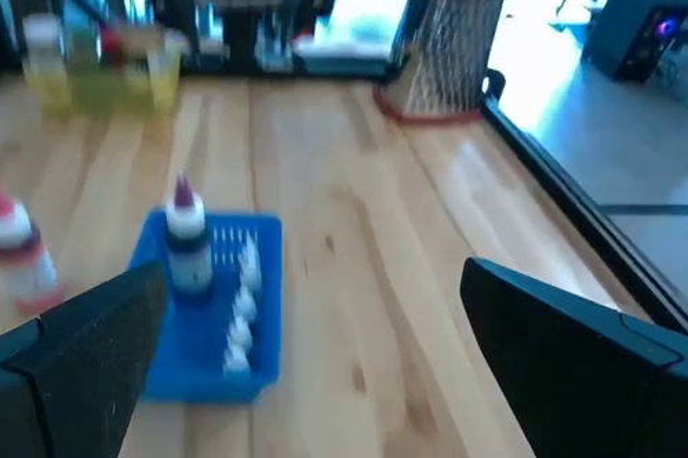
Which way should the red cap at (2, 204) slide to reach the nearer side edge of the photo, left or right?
left
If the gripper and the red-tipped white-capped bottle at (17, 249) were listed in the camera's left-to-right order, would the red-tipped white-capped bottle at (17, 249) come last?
no
